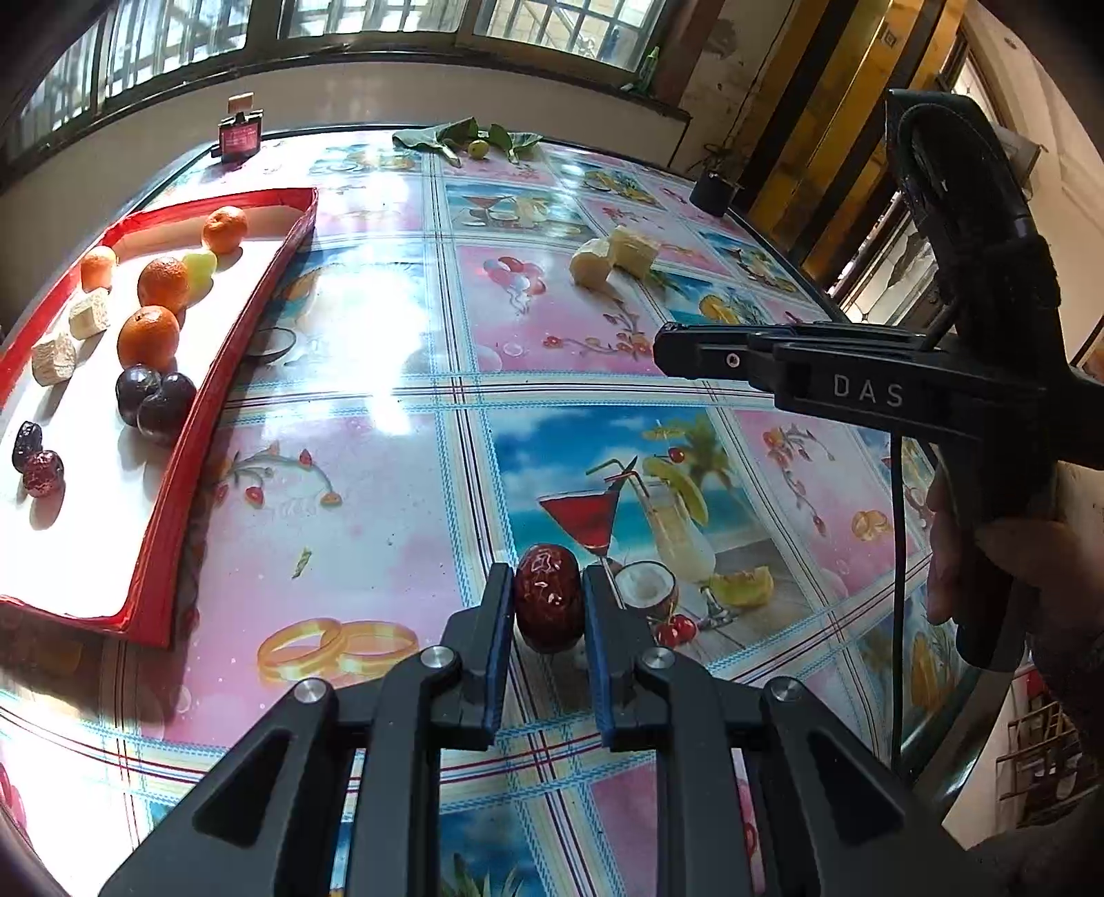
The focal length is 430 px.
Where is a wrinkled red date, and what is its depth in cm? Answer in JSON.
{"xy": [546, 580], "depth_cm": 11.8}
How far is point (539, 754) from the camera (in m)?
0.10
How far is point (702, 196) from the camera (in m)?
0.49
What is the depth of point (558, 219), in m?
0.33
